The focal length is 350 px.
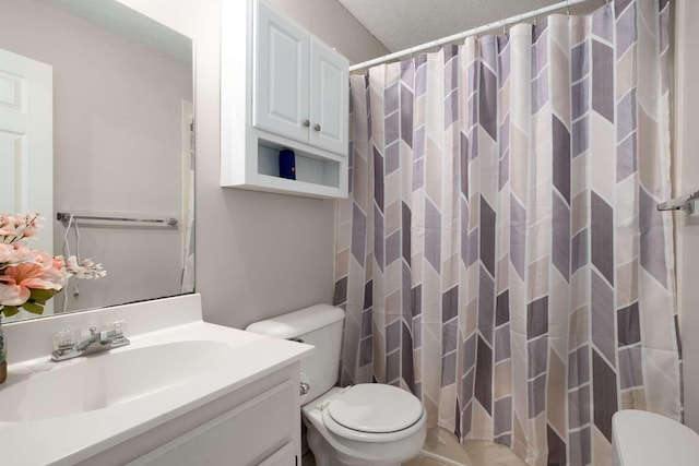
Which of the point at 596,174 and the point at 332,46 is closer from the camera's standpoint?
the point at 596,174

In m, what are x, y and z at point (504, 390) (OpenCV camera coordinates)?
(0.65, 0.67, 1.48)

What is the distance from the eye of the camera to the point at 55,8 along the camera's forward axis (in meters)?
0.91

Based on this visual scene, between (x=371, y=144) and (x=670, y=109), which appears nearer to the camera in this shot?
(x=670, y=109)

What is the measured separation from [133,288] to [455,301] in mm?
1263

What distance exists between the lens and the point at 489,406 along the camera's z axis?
1.52 metres

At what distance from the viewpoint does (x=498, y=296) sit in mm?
1502

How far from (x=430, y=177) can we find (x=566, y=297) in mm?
738

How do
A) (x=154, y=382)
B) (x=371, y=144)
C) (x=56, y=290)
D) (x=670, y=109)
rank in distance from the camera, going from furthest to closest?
(x=371, y=144) → (x=670, y=109) → (x=154, y=382) → (x=56, y=290)

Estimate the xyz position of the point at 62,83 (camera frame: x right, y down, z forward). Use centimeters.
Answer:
(-75, -39, 92)

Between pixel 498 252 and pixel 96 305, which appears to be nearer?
pixel 96 305

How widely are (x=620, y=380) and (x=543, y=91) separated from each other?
1.12 meters

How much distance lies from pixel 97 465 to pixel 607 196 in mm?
1631

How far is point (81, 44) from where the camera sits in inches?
37.6

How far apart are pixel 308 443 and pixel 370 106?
1.62 meters

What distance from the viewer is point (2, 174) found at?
0.81 meters

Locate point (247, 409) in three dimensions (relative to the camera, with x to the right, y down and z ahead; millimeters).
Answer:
(-231, 400, 791)

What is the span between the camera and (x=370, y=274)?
1853 millimetres

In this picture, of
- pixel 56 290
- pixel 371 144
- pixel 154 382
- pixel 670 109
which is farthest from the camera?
pixel 371 144

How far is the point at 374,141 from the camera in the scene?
1805 mm

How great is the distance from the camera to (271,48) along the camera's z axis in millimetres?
1296

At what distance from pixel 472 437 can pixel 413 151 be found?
4.35 ft

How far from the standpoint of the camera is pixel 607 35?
51.2 inches
